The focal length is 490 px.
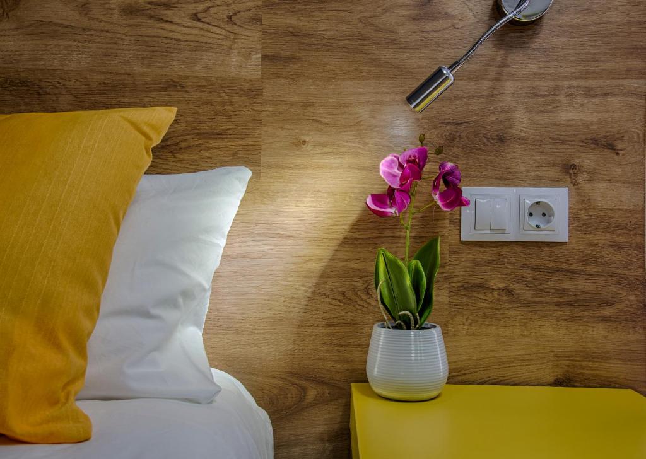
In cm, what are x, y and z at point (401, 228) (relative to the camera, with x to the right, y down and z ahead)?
(16, 0, 99)

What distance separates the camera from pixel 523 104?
0.99m

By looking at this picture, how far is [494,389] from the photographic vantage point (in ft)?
3.06

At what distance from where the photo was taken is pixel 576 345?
3.20 ft

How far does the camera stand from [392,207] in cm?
88

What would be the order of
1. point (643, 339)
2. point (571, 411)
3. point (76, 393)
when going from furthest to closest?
1. point (643, 339)
2. point (571, 411)
3. point (76, 393)

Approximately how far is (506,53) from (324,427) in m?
0.85

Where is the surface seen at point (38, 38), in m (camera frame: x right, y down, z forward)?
(-0.58, -0.39, 0.99)

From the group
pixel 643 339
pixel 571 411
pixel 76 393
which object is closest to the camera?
pixel 76 393

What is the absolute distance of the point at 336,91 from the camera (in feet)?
3.26

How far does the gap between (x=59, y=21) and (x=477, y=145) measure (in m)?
0.89

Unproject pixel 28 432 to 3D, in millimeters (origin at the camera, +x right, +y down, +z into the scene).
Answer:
(-333, 229, 548)

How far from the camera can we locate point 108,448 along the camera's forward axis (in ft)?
1.78

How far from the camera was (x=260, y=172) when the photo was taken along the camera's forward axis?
0.99 m

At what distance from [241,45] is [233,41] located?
0.06 ft

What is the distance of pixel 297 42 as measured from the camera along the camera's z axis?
39.2 inches

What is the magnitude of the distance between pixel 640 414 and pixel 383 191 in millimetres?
590

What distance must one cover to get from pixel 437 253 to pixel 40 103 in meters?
0.85

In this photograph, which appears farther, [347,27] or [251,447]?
[347,27]

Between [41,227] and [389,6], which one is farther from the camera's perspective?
[389,6]

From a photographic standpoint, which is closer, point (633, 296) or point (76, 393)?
point (76, 393)

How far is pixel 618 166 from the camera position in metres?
0.99

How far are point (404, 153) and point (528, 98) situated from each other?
330 mm
